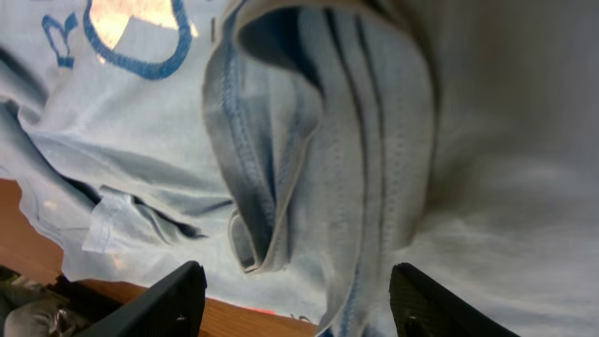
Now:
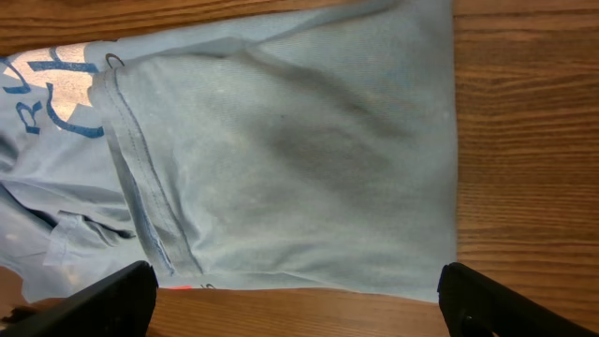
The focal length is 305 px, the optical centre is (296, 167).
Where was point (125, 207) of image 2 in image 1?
[195, 195]
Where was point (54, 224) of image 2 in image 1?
[96, 199]
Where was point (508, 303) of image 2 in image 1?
on the gripper
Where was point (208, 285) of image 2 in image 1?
[301, 318]
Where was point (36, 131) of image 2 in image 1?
[70, 64]
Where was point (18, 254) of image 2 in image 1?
[58, 225]
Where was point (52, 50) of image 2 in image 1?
out of view
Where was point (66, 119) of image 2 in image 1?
[113, 44]
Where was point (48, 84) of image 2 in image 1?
out of view
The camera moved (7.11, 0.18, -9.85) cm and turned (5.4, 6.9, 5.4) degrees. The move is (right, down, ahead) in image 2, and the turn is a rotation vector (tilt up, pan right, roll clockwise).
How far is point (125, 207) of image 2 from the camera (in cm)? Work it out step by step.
Same point in image 1: (195, 195)
Lens distortion: small
Without the rotation = (195, 195) rotated by (-5.4, -6.9, -5.4) degrees = (155, 238)
Disparity in y = 238 - 207 = 31 px
Pixels from centre = 238 - 167 = 71 px
Depth = (focal length × move down - pixels from centre × move ahead) / disparity = (305 × 0.18 - 71 × (-9.85)) / 31 = (54.9 - (-699.35)) / 31 = 754.25 / 31 = 24.3 cm
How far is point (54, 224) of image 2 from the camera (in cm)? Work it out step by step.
Same point in image 1: (96, 199)
Lens distortion: small
Without the rotation = (96, 199) rotated by (-5.4, -6.9, -5.4) degrees = (40, 256)
Disparity in y = 256 - 224 = 32 px
Pixels from centre = 256 - 167 = 89 px
Depth = (focal length × move down - pixels from centre × move ahead) / disparity = (305 × 0.18 - 89 × (-9.85)) / 32 = (54.9 - (-876.65)) / 32 = 931.55 / 32 = 29.1 cm
